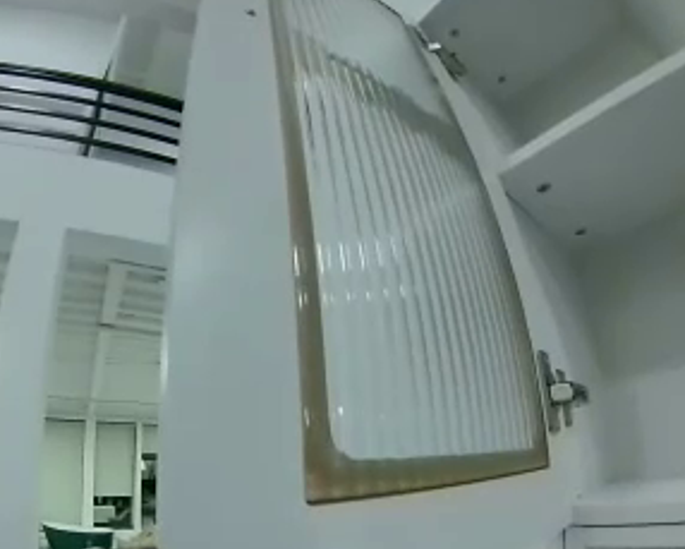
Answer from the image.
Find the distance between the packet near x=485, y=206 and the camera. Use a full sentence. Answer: I can't answer that: there isn't a packet in the photo.
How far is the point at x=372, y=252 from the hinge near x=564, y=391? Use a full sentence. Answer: The direct distance between the point at x=372, y=252 and the hinge near x=564, y=391 works out to 19.9 cm.
